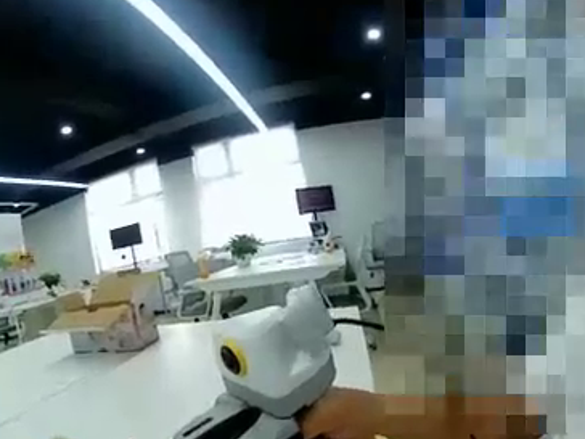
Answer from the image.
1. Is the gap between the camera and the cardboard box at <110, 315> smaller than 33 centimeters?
no
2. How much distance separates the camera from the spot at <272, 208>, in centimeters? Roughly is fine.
about 494 centimeters
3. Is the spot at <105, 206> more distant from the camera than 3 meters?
yes
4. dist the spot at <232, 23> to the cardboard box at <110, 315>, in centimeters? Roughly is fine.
about 292 centimeters
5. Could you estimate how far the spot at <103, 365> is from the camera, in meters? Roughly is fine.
about 0.63 meters
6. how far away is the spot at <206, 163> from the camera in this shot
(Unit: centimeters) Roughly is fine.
about 514 centimeters
